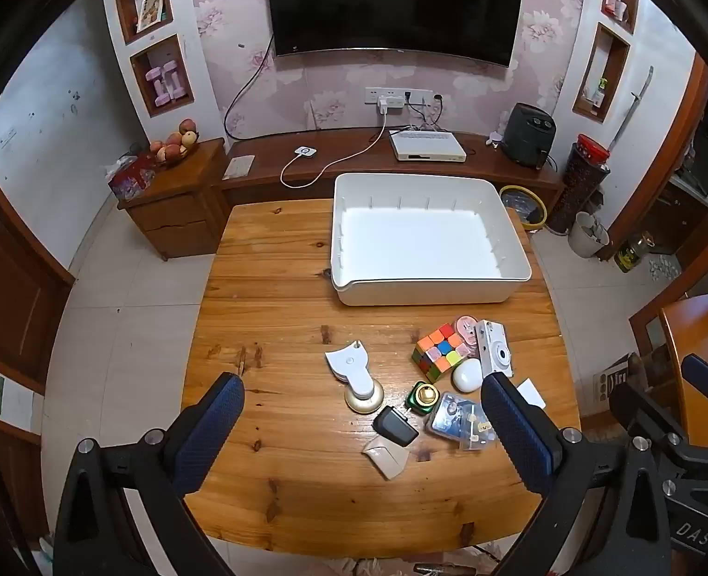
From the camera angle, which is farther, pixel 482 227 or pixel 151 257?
pixel 151 257

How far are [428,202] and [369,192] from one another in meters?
0.12

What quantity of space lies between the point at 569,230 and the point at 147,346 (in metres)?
2.32

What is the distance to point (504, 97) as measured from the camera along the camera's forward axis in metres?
1.04

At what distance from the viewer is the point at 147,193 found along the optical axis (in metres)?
0.91

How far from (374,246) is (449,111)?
1.12 metres

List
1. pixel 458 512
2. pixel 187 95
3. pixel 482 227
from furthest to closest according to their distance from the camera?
pixel 187 95
pixel 482 227
pixel 458 512

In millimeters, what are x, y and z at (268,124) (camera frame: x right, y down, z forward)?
(-425, -806, 1198)

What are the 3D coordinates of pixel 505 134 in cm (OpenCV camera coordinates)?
(74.0, -75.7, 110.8)

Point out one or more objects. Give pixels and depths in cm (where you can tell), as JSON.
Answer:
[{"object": "white bin", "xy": [512, 280], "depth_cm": 36.0}, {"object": "white egg-shaped case", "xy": [467, 376], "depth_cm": 34.8}, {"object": "green-gold spinner", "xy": [423, 396], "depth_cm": 31.6}, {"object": "colour cube", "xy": [440, 357], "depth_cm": 33.3}, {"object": "black adapter", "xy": [395, 427], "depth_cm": 31.8}, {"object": "clear card case", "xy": [461, 420]}]

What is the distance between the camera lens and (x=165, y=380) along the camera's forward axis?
3.153 ft

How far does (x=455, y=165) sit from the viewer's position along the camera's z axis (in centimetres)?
107.8

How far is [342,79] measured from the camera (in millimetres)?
1026

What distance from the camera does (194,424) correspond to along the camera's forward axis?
0.07 meters

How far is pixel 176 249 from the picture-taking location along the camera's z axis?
1.23 m

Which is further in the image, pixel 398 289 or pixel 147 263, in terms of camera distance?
pixel 147 263

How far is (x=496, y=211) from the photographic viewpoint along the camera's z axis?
459 millimetres

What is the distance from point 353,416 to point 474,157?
1.22 meters
